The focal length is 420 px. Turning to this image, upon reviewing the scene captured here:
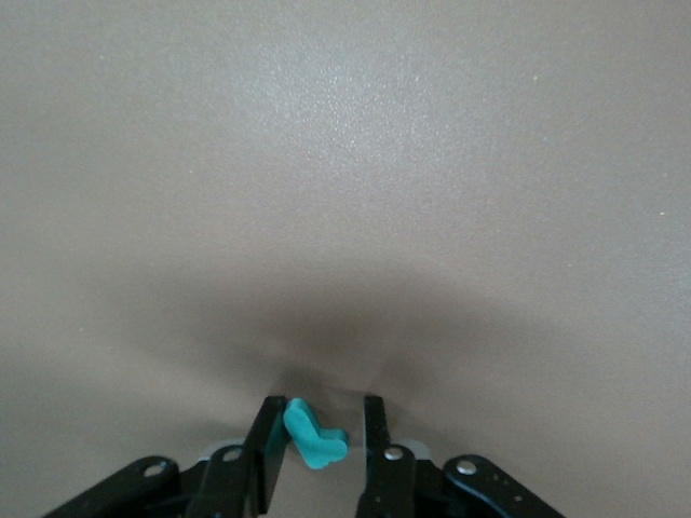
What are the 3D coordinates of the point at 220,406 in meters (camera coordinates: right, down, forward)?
(-0.048, 0.053, 0.155)

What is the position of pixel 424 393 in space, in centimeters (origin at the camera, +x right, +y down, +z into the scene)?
(2.8, 4.8, 15.4)

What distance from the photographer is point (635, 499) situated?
0.522ft

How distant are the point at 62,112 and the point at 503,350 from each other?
0.18 metres

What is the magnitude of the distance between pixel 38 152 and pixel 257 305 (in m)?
0.09

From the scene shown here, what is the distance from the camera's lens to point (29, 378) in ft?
0.51

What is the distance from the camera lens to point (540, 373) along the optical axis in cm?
15.3

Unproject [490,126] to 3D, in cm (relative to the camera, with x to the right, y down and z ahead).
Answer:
(4.9, -4.7, 14.3)

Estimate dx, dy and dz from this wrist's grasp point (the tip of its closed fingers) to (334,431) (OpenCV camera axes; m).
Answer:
(0.005, 0.000, -0.009)

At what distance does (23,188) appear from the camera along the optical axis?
0.15 meters

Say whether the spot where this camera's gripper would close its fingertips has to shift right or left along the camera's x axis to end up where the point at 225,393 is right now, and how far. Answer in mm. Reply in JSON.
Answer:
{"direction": "left", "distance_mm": 36}

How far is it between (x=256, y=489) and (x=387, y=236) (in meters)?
0.09

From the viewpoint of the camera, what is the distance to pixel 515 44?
140 mm

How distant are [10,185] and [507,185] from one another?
6.87 inches

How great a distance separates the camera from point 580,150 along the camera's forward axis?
0.14m

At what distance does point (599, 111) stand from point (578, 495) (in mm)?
142

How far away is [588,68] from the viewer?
5.53 inches

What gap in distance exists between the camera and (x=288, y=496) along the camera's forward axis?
160 mm

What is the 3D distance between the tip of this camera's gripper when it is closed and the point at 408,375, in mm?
40

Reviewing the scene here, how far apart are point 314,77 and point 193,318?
9.5cm

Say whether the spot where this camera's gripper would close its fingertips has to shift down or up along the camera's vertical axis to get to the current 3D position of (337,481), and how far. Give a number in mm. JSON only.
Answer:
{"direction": "down", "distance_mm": 21}

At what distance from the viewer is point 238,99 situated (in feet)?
0.47
